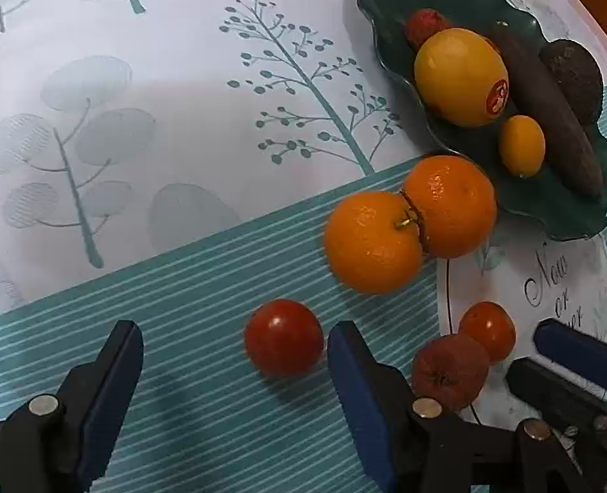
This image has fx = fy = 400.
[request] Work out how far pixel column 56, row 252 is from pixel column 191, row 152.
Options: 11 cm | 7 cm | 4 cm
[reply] 7 cm
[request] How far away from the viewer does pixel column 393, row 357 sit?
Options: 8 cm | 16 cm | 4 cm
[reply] 16 cm
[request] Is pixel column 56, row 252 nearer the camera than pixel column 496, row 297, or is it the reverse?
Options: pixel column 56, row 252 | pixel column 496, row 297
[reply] pixel column 56, row 252
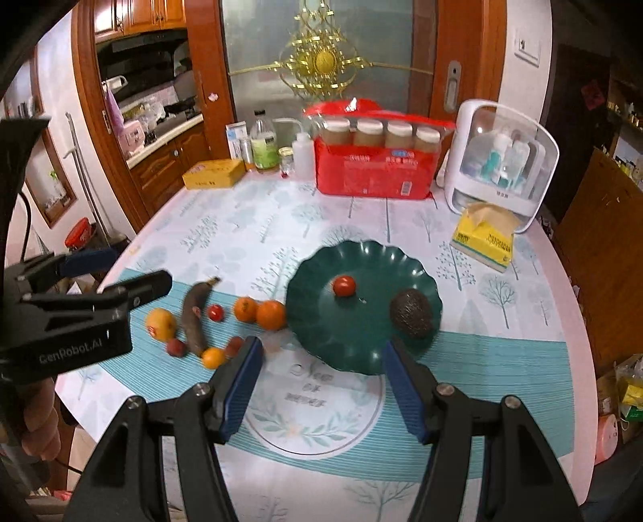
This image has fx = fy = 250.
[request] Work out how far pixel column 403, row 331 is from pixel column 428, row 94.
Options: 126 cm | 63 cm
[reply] 63 cm
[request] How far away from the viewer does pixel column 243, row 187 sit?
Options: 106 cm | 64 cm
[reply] 64 cm
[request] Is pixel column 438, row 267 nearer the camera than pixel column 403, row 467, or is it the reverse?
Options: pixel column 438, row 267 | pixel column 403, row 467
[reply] pixel column 403, row 467
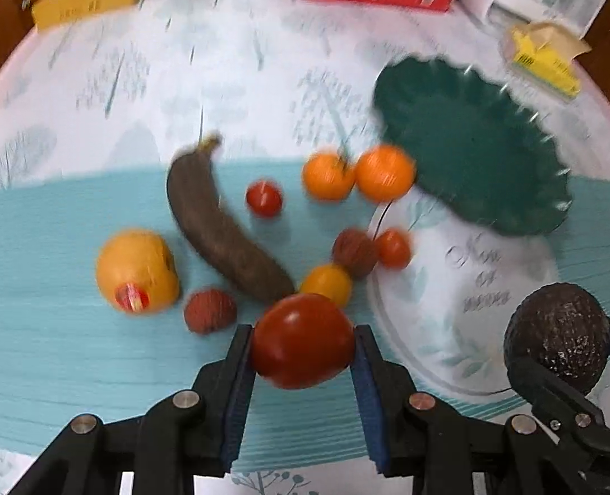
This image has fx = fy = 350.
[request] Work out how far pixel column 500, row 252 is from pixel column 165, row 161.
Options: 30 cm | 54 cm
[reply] 30 cm
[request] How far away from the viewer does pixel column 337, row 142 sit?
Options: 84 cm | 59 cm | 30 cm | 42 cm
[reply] 30 cm
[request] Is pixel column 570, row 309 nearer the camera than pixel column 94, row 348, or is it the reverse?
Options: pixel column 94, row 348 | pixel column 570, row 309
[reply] pixel column 570, row 309
